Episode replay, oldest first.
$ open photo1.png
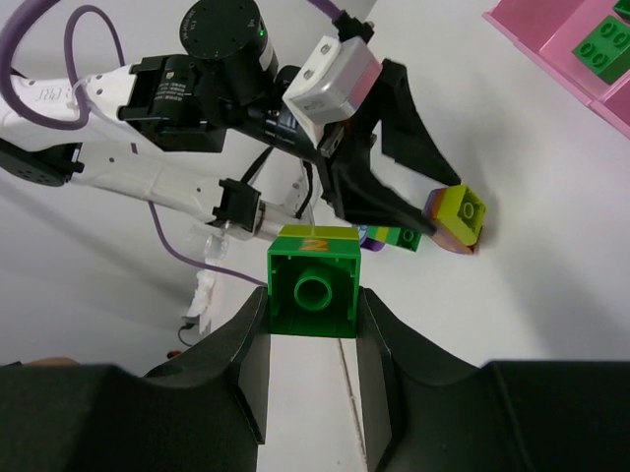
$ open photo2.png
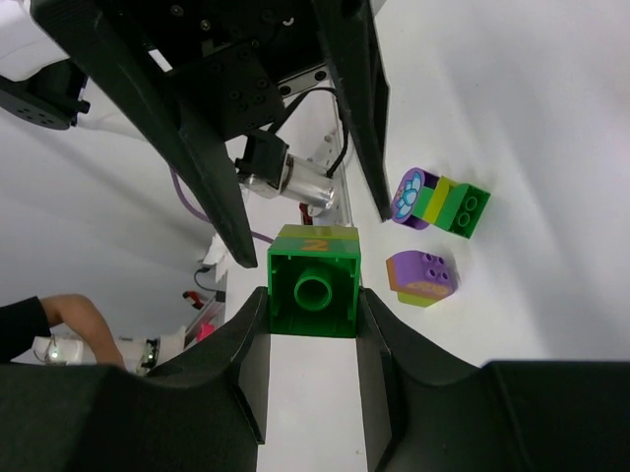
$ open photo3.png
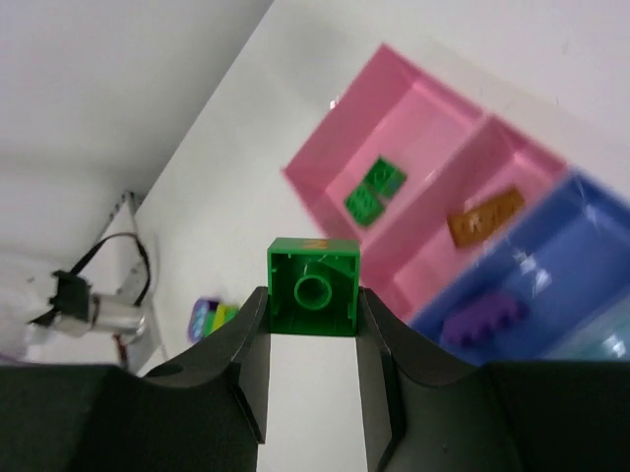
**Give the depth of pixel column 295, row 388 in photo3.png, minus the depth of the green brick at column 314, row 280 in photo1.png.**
11.2 inches

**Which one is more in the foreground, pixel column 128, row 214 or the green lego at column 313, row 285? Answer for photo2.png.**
the green lego at column 313, row 285

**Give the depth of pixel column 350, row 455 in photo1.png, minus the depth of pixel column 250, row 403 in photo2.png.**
13.8 inches

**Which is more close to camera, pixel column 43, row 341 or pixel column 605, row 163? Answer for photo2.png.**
pixel column 605, row 163

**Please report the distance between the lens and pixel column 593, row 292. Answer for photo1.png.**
about 10.5 inches

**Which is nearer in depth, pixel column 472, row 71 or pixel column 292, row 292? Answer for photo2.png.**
pixel column 292, row 292

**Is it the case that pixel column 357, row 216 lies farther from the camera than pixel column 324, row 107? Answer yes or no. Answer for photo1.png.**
yes

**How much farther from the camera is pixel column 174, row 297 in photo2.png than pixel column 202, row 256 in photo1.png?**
20.4 inches

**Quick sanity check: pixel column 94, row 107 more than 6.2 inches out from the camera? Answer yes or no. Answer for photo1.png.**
yes

